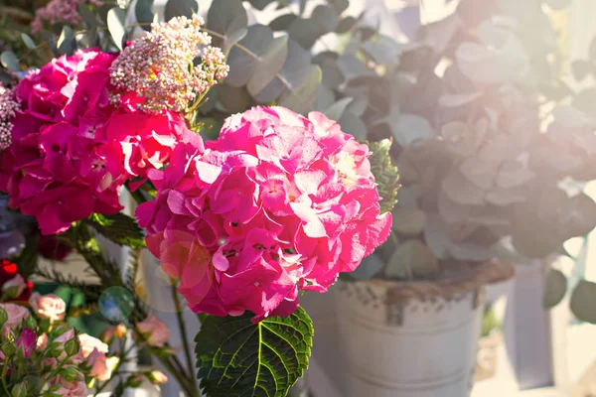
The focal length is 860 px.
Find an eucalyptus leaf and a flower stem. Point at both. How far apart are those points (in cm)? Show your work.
Eucalyptus leaf: at (287, 74), depth ~ 79.0 cm
Flower stem: at (182, 330), depth ~ 76.1 cm
Gap across the image ~ 24.8 cm
Depth gap = 79.0 - 76.1 = 2.9 cm
Distance = sqrt(gap across the image**2 + depth gap**2) = sqrt(24.8**2 + 2.9**2) = 25.0 cm
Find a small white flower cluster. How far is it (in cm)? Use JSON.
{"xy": [168, 66], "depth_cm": 60.9}
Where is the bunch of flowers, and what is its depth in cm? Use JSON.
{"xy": [264, 212], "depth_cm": 56.3}
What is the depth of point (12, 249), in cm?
87.0
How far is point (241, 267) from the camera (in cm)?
55.6
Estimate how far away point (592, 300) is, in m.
0.88
